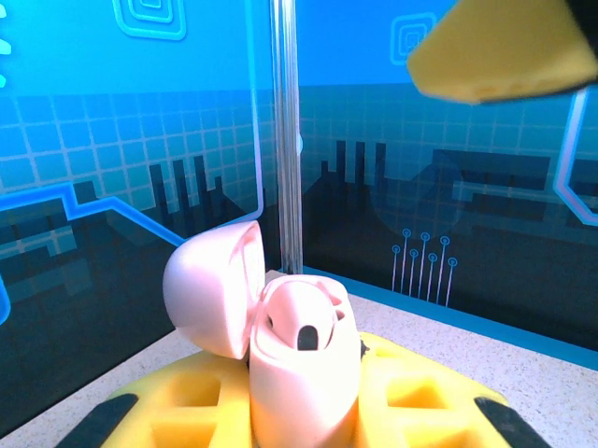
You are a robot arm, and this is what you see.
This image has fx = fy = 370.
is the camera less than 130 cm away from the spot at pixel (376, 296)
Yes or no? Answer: yes
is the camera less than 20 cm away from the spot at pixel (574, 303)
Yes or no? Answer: no
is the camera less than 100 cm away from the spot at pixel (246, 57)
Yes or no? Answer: yes
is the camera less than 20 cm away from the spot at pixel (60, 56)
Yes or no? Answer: no
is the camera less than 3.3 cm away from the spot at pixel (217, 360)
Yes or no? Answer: no
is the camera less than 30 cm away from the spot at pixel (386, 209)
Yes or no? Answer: no
